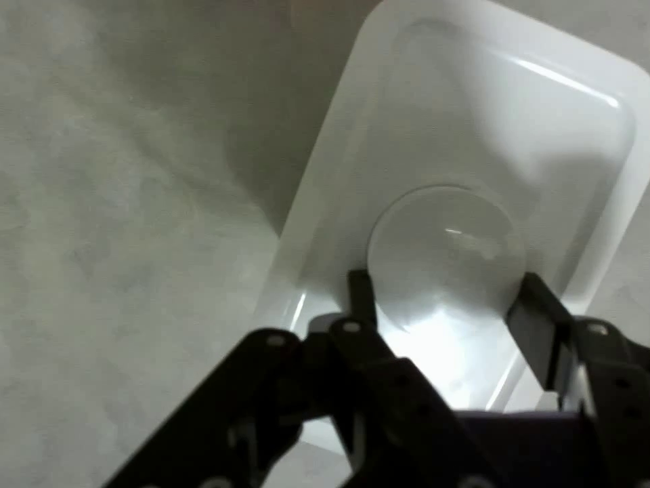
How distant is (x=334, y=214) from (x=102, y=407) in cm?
29.7

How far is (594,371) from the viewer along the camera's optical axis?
0.318 ft

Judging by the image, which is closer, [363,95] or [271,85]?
[363,95]

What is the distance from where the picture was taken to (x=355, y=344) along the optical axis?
0.384 ft

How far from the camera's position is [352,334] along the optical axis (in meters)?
0.122

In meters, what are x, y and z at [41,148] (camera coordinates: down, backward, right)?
(-0.064, -0.343, -0.187)

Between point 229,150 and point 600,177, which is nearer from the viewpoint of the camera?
point 600,177

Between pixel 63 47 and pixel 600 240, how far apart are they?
0.332m

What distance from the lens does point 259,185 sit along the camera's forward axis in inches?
13.34

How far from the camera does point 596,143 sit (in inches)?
6.53

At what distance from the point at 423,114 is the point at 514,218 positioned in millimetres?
49

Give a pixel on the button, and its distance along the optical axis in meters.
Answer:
(447,245), 0.168 meters

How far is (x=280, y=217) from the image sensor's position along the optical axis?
1.125ft

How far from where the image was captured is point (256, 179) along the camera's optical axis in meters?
0.338

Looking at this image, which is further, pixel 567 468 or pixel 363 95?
pixel 363 95

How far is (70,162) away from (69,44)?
7.5 cm

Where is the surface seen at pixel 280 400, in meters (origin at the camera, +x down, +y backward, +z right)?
(0.036, -0.114, -0.010)

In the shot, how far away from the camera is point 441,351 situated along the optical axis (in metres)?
0.183
